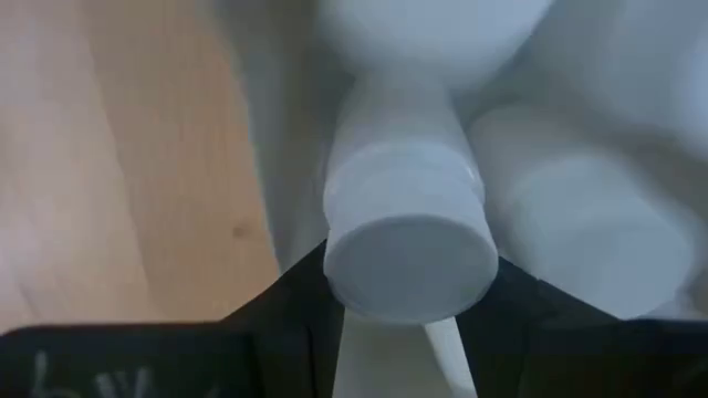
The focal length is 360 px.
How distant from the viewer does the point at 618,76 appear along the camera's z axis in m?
0.123

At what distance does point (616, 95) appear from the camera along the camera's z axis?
0.412 feet

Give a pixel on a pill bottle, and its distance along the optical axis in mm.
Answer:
[408,226], 69 mm

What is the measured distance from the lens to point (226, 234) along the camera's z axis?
172 millimetres

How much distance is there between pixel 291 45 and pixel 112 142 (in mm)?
89

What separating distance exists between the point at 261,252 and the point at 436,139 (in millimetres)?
119

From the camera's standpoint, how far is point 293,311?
0.062m

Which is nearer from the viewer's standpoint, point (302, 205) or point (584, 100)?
point (584, 100)

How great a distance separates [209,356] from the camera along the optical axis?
1.31 inches

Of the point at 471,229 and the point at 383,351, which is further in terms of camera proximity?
the point at 383,351

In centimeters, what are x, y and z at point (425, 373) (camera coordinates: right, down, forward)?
(3.9, 9.4, 19.2)

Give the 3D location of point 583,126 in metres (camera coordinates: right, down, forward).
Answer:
(0.086, -0.027, 0.132)

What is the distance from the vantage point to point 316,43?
12.6 cm

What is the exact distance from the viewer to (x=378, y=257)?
7.2 centimetres

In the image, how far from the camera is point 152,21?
12.8cm

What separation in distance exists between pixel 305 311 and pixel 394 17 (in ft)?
0.326

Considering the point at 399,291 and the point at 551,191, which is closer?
the point at 399,291
